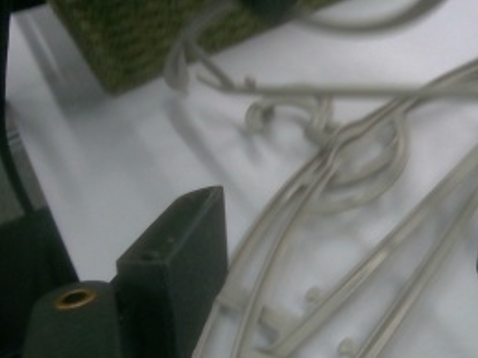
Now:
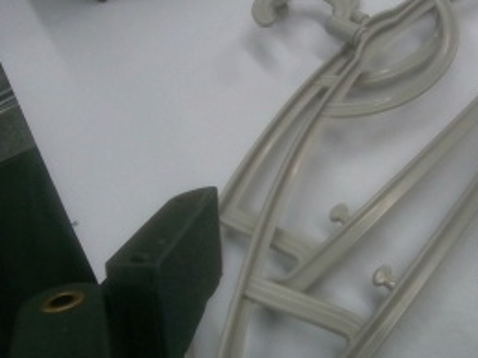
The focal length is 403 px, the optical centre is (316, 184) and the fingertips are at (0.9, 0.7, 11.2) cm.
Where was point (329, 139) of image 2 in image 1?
[307, 230]
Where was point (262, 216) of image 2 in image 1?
[254, 292]
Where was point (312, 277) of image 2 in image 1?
[291, 347]
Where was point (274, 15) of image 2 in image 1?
[261, 119]
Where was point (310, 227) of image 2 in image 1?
[291, 305]
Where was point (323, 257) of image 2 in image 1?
[301, 329]
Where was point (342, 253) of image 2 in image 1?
[316, 326]
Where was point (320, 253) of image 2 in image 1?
[298, 326]
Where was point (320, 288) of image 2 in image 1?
[296, 357]
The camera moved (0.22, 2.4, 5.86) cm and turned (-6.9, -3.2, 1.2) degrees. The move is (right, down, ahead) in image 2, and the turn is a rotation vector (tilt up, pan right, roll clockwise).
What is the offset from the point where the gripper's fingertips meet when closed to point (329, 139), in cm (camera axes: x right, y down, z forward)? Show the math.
In image 1: (307, 230)
Lens distortion: small
With the camera's turn undone = (307, 230) rotated by (6.9, 3.2, -1.2) degrees = (330, 181)
Parallax in y = 181 − 139 = 42 px
Pixels from centre = 181 − 184 = -3 px
Depth = (focal length × move down − pixels from centre × move ahead) ÷ parallax = (403 × 2.4 − (-3) × 5.86) ÷ 42 = (967.2 − (-17.58)) ÷ 42 = 984.78 ÷ 42 = 23.4 cm
Right of the camera = (x − centre x) × depth ÷ focal length = (329 − 316) × 23.4 ÷ 403 = 0.8 cm
Down from the camera = (y − centre y) × depth ÷ focal length = (139 − 184) × 23.4 ÷ 403 = -2.6 cm
From the fingertips = (right, down, depth) − fingertips = (0.8, -2.6, 23.4) − (0.9, 0.7, 11.2) = (-0.1, -3.3, 12.2) cm
Is that point where the fingertips would close? no
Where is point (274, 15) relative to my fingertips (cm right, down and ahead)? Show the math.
In image 1: (261, 119)
Lens distortion: small
With the camera's turn undone = (261, 119) rotated by (6.9, 3.2, -1.2) degrees = (281, 70)
Parallax in y = 70 − 15 = 55 px
Pixels from centre = 70 − 184 = -114 px
Depth = (focal length × move down − pixels from centre × move ahead) ÷ parallax = (403 × 2.4 − (-114) × 5.86) ÷ 55 = (967.2 − (-668.04)) ÷ 55 = 1635.24 ÷ 55 = 29.7 cm
Right of the camera = (x − centre x) × depth ÷ focal length = (274 − 316) × 29.7 ÷ 403 = -3.1 cm
Down from the camera = (y − centre y) × depth ÷ focal length = (15 − 184) × 29.7 ÷ 403 = -12.5 cm
From the fingertips = (right, down, depth) − fingertips = (-3.1, -12.5, 29.7) − (0.9, 0.7, 11.2) = (-4.0, -13.2, 18.5) cm
Is that point where the fingertips would close? no
